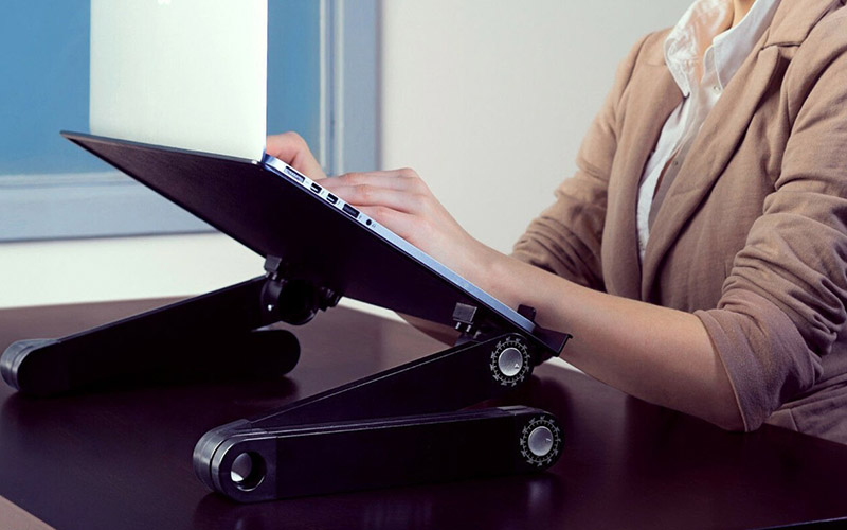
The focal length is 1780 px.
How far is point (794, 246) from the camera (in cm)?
165.4
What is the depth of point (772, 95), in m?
1.876
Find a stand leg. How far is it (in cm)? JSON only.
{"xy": [388, 429], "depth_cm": 131.1}
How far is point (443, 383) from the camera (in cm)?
136.0
